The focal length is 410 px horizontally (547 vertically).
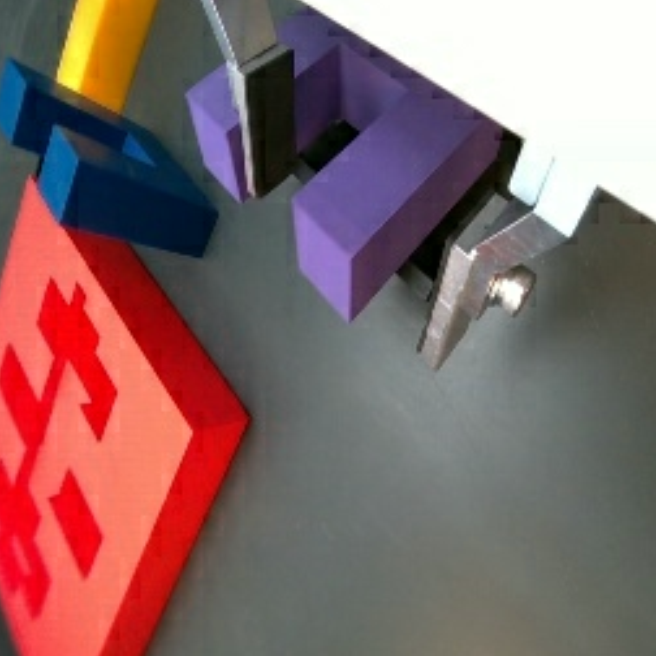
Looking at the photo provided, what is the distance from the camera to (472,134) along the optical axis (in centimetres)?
16.1

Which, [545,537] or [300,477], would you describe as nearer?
[545,537]

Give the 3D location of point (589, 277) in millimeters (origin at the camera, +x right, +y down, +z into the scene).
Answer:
(117, -17, 183)

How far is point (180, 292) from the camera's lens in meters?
0.308

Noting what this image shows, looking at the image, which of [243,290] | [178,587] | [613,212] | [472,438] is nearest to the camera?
[613,212]

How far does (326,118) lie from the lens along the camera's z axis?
0.202 meters

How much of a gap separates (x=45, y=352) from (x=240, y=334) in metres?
0.157

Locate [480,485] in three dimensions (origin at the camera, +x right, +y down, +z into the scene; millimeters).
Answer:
(76, 59, 203)

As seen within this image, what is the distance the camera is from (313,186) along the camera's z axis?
0.490ft

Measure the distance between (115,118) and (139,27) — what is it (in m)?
0.078

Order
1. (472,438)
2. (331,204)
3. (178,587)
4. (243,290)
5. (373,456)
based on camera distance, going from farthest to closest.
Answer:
(178,587) > (243,290) > (373,456) > (472,438) > (331,204)

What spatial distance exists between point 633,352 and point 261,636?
245 mm

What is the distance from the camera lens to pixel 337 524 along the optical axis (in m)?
0.242

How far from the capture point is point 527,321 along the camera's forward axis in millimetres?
195

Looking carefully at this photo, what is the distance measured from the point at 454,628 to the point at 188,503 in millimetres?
167

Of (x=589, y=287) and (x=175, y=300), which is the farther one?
(x=175, y=300)

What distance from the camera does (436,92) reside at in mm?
170

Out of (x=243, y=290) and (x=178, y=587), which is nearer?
(x=243, y=290)

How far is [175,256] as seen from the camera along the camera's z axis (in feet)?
1.024

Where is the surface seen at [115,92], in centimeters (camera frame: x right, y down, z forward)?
(-17.9, -14.9, 33.8)

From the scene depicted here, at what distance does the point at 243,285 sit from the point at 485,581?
19.5 cm

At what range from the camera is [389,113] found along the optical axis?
0.539ft

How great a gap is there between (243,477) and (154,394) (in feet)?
0.243
